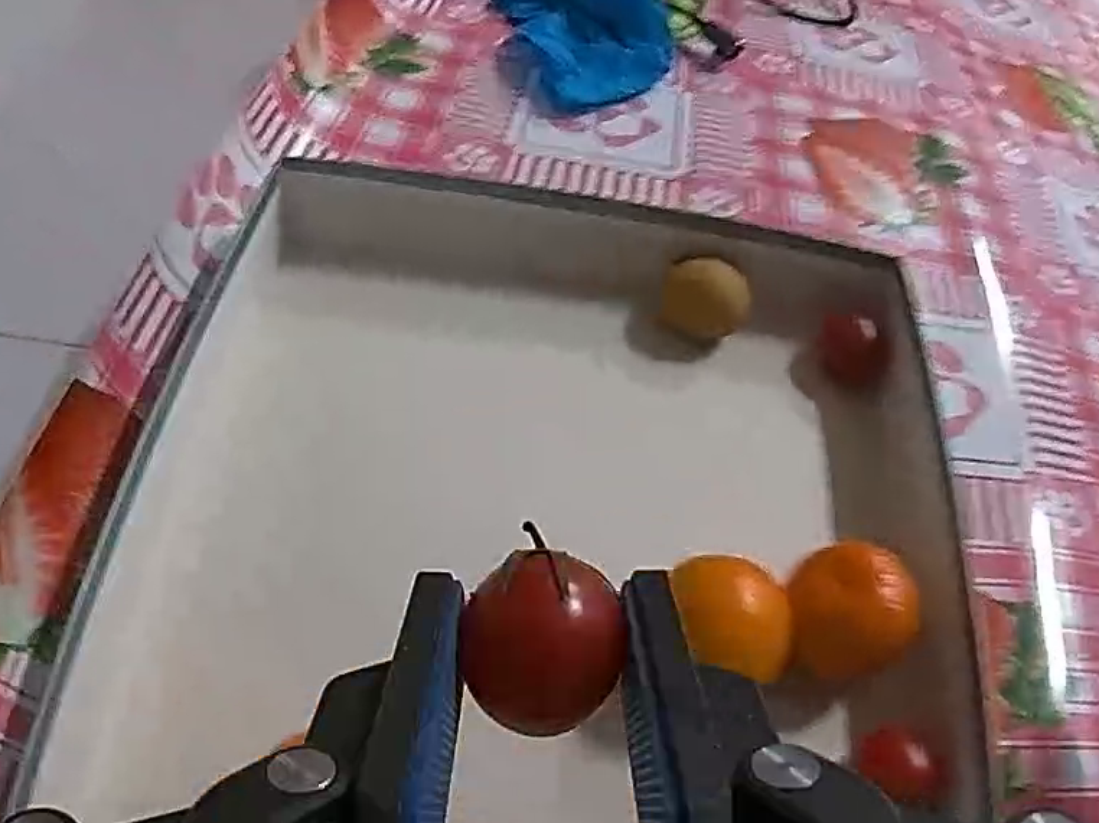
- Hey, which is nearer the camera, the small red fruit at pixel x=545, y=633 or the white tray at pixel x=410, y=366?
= small red fruit
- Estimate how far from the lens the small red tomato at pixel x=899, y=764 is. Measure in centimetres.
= 18.1
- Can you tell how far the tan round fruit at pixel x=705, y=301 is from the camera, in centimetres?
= 27.2
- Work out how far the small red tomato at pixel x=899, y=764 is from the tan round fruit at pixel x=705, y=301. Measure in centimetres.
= 14.9
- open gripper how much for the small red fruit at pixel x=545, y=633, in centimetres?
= 2.2
